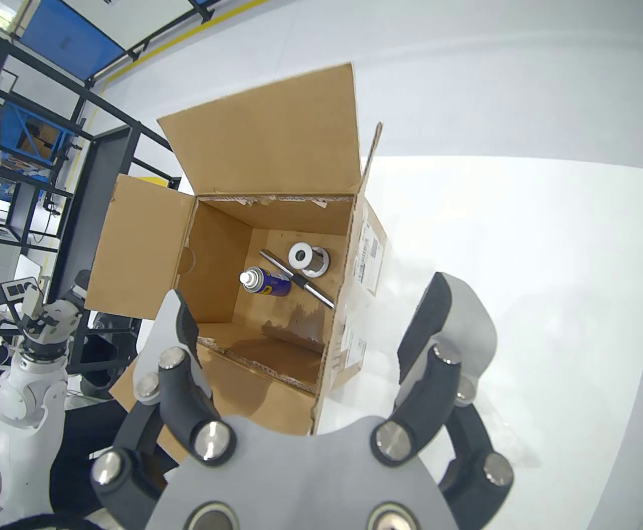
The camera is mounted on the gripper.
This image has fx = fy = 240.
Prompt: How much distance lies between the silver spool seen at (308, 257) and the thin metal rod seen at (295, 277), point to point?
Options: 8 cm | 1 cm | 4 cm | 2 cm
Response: 8 cm

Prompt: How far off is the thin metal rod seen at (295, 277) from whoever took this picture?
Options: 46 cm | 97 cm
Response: 46 cm

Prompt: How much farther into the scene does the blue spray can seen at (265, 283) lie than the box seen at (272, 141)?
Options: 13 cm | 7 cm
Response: 13 cm

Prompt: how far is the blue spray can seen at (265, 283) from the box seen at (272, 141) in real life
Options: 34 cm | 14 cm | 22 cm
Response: 22 cm

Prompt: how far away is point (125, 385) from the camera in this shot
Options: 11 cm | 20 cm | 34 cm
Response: 34 cm

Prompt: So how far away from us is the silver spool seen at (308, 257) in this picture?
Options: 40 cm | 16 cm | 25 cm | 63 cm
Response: 40 cm

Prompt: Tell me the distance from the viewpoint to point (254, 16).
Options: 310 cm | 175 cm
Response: 175 cm

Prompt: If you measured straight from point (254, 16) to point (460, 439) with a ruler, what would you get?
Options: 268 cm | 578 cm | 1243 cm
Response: 268 cm

